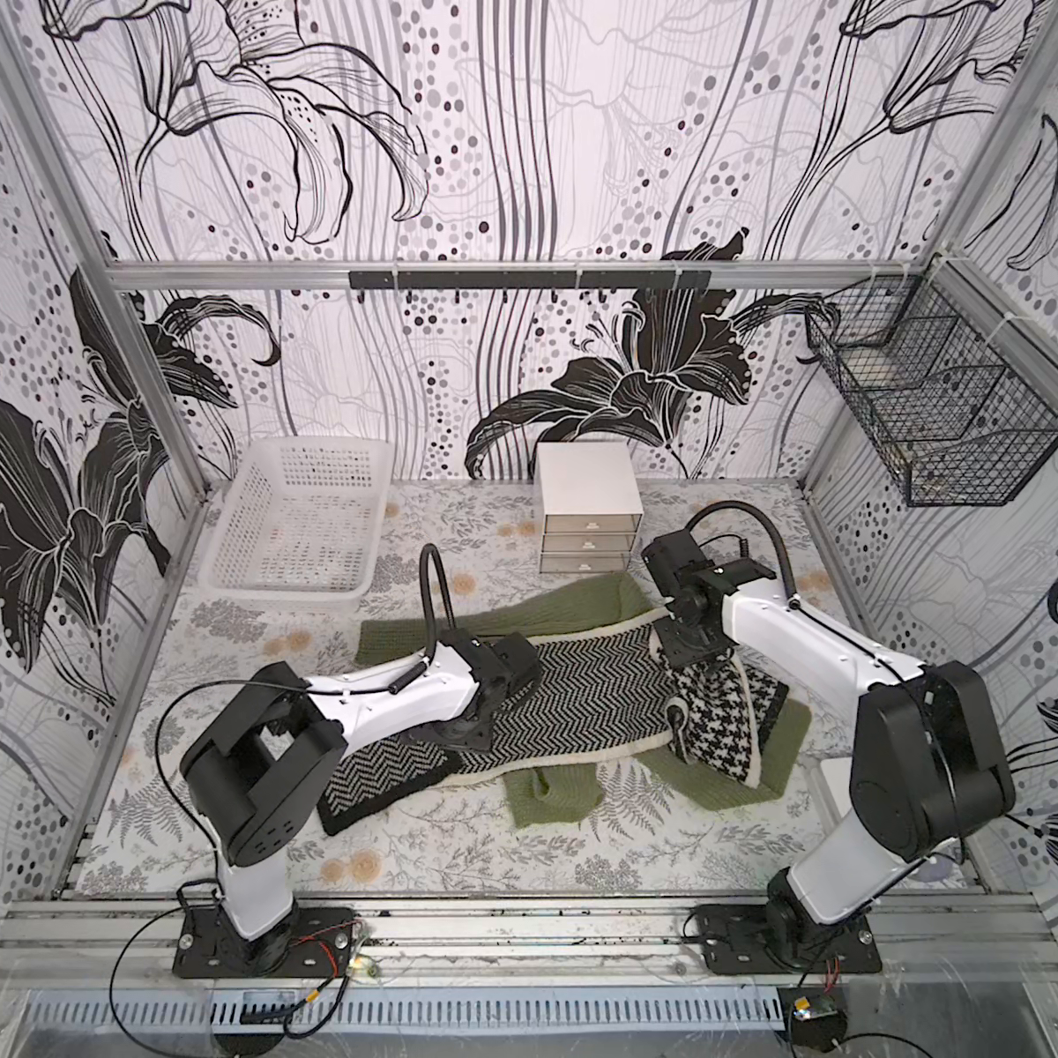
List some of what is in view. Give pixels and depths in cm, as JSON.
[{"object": "white plastic perforated basket", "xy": [294, 517], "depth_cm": 116.9}, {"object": "small black electronics box", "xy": [813, 1017], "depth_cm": 72.2}, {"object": "aluminium base rail", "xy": [906, 934], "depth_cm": 76.4}, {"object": "white slotted cable duct", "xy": [255, 1011], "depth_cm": 73.9}]
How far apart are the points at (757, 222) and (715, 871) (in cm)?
86.8
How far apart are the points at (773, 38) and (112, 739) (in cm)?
126.8
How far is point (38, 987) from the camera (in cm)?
72.8
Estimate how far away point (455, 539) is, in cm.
115.1
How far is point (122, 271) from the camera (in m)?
0.933
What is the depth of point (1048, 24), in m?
0.725
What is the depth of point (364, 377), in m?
1.104
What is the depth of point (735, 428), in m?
1.188
